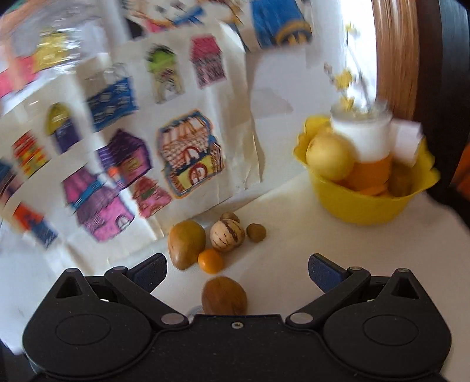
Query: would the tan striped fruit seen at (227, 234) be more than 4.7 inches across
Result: Nope.
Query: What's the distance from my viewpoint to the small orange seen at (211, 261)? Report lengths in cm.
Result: Looks like 27.9 centimeters.
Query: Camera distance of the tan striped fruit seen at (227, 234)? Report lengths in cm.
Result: 28.6 centimeters or so.
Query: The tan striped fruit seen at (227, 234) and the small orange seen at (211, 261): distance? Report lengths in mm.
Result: That's roughly 43 millimeters.
